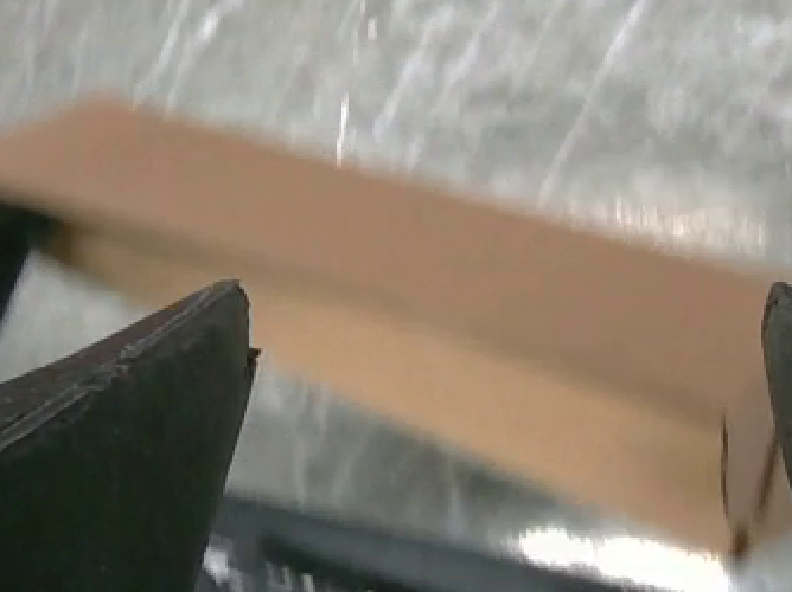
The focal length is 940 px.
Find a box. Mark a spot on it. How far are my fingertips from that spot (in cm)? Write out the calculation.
Where the fingertips would meet: at (504, 307), depth: about 14.9 cm
Box: at (584, 361), depth: about 19.8 cm
Forward = object depth - fingertip depth = 19.8 - 14.9 = 4.9 cm
Right of the fingertips: about 1.5 cm
Down from the fingertips: about 1.7 cm
Total distance = sqrt(forward^2 + right^2 + down^2) = sqrt(4.9^2 + 1.5^2 + 1.7^2) = 5.4 cm
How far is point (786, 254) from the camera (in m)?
0.40
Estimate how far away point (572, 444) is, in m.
0.23
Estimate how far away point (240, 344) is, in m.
0.14
